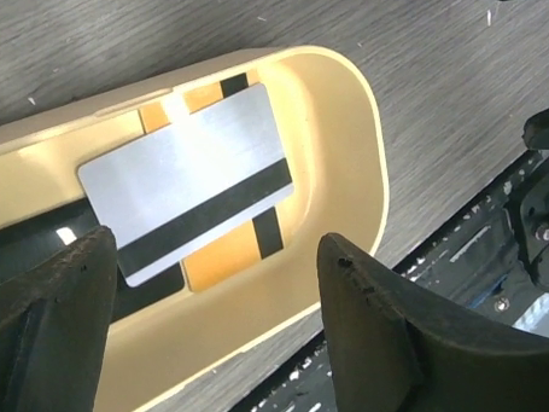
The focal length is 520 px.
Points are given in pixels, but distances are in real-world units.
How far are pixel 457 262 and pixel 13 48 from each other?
27.8cm

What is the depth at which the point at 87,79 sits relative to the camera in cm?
18.1

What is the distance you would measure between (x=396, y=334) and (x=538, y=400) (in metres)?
0.031

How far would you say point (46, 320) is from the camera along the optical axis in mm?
88

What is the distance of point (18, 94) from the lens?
0.553ft

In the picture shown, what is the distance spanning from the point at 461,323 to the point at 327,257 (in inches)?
2.06

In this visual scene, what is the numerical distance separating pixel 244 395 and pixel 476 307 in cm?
17.3

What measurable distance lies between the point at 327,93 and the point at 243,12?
4.8cm

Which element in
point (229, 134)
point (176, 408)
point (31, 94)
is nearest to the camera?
point (31, 94)

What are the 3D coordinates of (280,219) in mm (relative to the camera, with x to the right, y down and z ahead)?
(2, 6, 241)

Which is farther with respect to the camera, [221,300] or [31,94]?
[221,300]

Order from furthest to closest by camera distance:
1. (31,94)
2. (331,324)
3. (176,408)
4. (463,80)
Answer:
(463,80) → (176,408) → (31,94) → (331,324)

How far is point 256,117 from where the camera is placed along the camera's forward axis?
21.9cm

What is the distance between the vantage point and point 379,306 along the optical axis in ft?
0.302

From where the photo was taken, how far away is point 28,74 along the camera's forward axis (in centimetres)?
16.9

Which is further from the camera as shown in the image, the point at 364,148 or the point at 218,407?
the point at 218,407

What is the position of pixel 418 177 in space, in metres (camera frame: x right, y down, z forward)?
(0.079, -0.016, 0.297)

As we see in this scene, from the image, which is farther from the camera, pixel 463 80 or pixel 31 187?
pixel 463 80

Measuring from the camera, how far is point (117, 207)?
0.193 m

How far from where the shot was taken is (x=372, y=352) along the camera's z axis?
9.7cm

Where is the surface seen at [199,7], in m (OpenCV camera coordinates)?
(-0.029, -0.078, 0.199)

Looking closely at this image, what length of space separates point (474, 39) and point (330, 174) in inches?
5.10

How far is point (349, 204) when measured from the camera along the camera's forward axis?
235 mm
